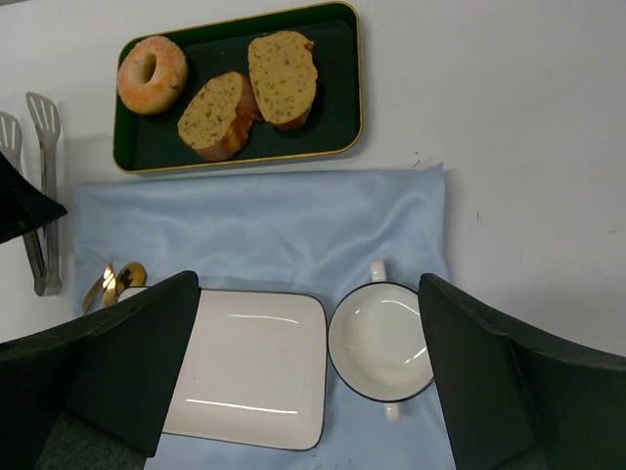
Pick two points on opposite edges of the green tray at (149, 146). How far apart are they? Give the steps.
Real size ≈ 18.0 cm
Opposite edges: (229, 21), (244, 164)
Apparent size = √((244 - 229)² + (164 - 21)²) = 144 px
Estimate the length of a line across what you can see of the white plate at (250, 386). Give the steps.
Real size ≈ 15.1 cm
Opposite edges: (241, 442), (259, 293)
Apparent size = √((259 - 241)² + (442 - 293)²) = 150 px
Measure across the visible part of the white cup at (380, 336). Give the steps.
Real size ≈ 10.6 cm
Opposite edges: (340, 301), (430, 381)
Apparent size = √((430 - 340)² + (381 - 301)²) = 120 px
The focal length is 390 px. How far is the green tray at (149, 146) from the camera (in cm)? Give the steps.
Distance = focal length × real size / apparent size = 390 × 18.0 / 144 = 48.8 cm
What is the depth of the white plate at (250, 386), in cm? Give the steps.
Distance = focal length × real size / apparent size = 390 × 15.1 / 150 = 39.3 cm
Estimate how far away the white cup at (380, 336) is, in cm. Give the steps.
Distance = focal length × real size / apparent size = 390 × 10.6 / 120 = 34.5 cm
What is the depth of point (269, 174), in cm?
43.7
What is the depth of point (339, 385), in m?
0.39
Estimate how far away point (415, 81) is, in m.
0.42
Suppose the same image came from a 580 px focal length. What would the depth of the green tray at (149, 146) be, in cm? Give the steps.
Distance = focal length × real size / apparent size = 580 × 18.0 / 144 = 72.5 cm
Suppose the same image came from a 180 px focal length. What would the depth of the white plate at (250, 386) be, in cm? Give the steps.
Distance = focal length × real size / apparent size = 180 × 15.1 / 150 = 18.1 cm
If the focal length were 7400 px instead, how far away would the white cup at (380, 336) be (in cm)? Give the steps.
Distance = focal length × real size / apparent size = 7400 × 10.6 / 120 = 653.7 cm
